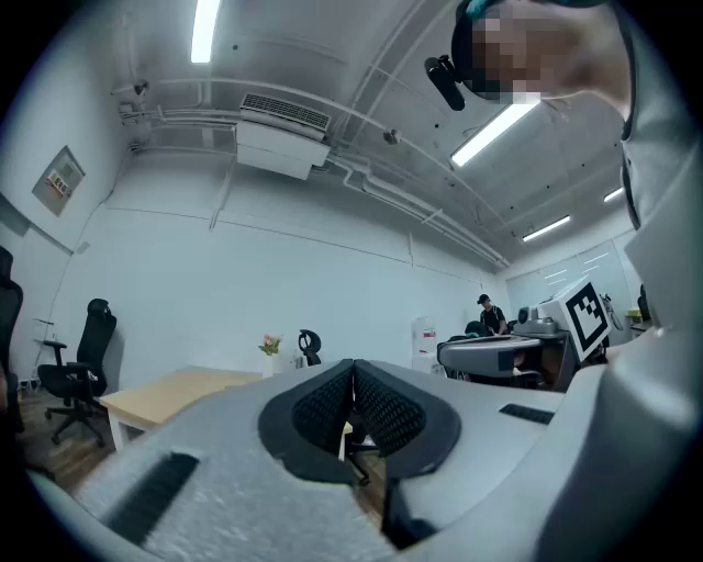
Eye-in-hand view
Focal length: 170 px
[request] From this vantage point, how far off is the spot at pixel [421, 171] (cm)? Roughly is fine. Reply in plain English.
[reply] In this image, the depth of the spot at pixel [421, 171] is roughly 253 cm.
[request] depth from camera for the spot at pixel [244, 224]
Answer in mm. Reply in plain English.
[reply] In this image, the depth of the spot at pixel [244, 224] is roughly 1525 mm.
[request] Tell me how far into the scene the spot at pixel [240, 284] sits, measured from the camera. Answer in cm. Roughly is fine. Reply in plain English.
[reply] The z-distance from the camera to the spot at pixel [240, 284] is 136 cm.
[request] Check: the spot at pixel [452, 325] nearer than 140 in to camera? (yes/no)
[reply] Yes
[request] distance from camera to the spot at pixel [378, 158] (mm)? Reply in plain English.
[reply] Seen from the camera, the spot at pixel [378, 158] lies at a depth of 1871 mm.
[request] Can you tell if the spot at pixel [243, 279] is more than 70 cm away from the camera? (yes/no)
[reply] Yes
